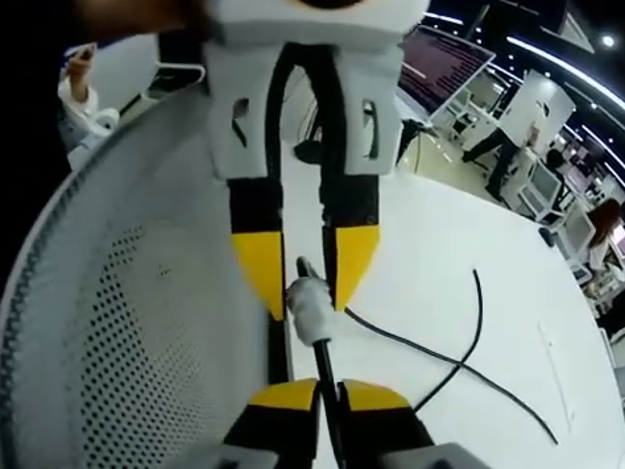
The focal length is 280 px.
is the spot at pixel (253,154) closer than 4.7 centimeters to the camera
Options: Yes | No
No
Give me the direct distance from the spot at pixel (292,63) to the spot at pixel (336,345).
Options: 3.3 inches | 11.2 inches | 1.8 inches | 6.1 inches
11.2 inches
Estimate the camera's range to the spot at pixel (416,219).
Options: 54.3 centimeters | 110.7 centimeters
54.3 centimeters
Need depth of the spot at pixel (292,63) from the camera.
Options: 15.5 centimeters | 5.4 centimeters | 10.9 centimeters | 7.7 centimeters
10.9 centimeters
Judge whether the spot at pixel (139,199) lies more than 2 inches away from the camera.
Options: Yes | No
Yes
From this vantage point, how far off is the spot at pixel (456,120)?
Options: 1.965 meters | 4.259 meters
4.259 meters
